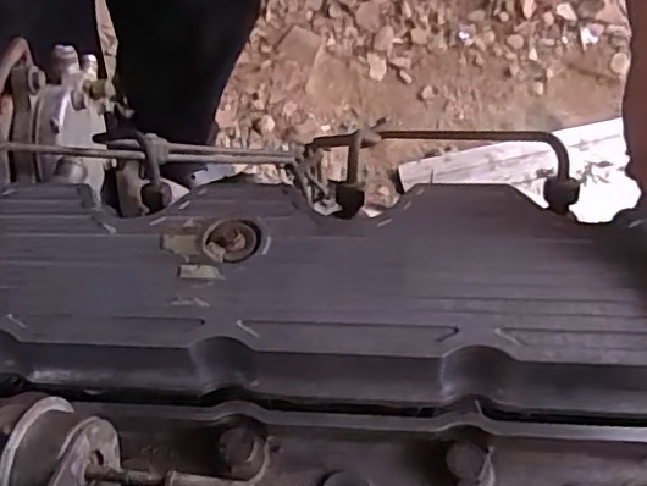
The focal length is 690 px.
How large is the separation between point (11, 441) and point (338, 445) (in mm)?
162

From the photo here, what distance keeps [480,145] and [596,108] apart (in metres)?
0.242

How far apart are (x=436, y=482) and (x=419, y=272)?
0.107 m

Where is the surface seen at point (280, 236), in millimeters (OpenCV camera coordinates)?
(-21, -3, 331)

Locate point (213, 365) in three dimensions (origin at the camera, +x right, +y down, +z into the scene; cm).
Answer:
(-5.2, 5.7, 31.7)

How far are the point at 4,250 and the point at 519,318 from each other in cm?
24.8

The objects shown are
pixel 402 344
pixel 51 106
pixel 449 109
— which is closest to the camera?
pixel 402 344

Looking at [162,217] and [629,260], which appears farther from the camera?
[162,217]

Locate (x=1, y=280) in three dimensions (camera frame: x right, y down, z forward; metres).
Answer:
(-0.158, 0.018, 0.326)

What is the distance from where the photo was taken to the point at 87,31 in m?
0.792

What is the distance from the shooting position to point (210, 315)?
310 millimetres

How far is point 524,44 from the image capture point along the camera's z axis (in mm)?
1294

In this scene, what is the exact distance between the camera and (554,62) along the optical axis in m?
1.281

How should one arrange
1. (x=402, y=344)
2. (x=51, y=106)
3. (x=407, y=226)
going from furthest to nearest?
1. (x=51, y=106)
2. (x=407, y=226)
3. (x=402, y=344)

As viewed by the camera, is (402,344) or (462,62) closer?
(402,344)

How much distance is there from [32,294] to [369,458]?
0.186 m

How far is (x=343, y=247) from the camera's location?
1.077 ft

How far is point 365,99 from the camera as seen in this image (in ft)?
3.993

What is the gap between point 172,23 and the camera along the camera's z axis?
0.822 meters

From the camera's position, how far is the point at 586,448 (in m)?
0.353

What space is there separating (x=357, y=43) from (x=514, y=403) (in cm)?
103.1

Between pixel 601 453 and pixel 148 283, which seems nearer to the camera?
pixel 148 283

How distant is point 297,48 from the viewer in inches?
48.53
